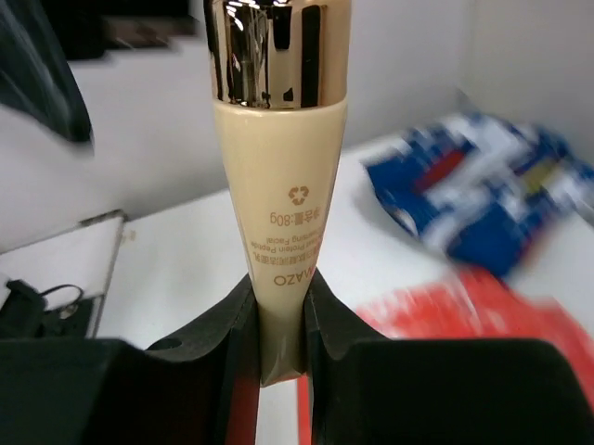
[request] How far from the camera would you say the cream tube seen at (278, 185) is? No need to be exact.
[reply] 8 centimeters
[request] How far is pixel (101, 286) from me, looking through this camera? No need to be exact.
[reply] 61 centimeters
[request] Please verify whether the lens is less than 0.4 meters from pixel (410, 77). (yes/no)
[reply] no
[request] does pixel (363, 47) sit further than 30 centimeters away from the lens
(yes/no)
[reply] yes
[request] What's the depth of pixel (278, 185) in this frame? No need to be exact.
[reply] 8 centimeters
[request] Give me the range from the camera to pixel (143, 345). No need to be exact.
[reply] 51 centimeters
